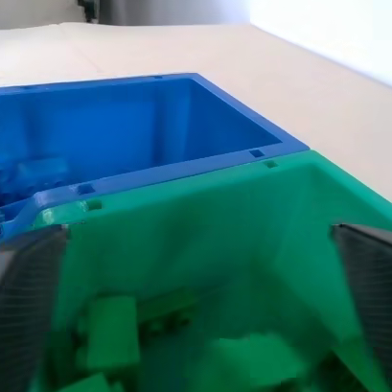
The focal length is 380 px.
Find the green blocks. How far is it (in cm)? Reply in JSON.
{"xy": [108, 334], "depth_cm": 15.2}
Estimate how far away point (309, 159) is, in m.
0.20
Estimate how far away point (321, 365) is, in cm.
18.3
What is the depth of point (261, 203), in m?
0.19
